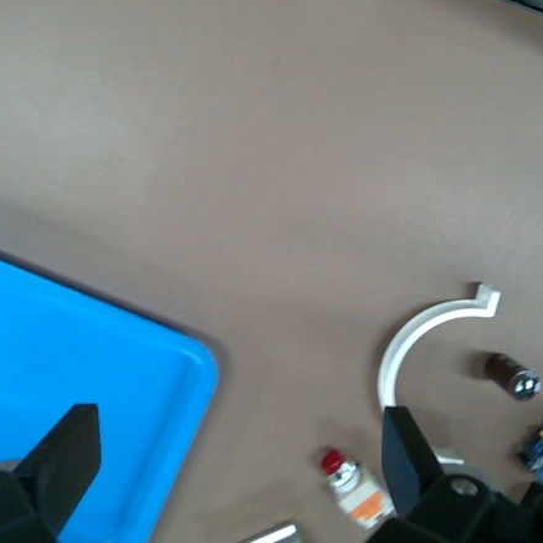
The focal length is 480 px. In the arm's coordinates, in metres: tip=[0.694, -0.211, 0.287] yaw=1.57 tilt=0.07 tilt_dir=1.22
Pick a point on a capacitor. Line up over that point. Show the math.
Capacitor: pixel (506, 372)
Going straight down, the gripper lands at: (239, 282)
Gap right in the image ≈ 0.245 m
Gap up in the image ≈ -0.087 m
Image right, in the arm's axes = (cos(yaw), sin(yaw)) = (cos(1.57), sin(1.57)) = (0.001, 1.000)
Image up, in the arm's axes = (-sin(yaw), cos(yaw)) = (-1.000, 0.001)
Move = gap right × image right + gap up × image up = 0.245 × (0.001, 1.000) + (-0.087) × (-1.000, 0.001) = (0.087, 0.245) m
Goal = tip + move = (0.694, -0.211) + (0.087, 0.245) = (0.781, 0.034) m
Length of the move = √(0.087² + 0.245²) = 0.260 m
Lined up already (within 0.02 m)? 0.260 ≥ 0.02, so no
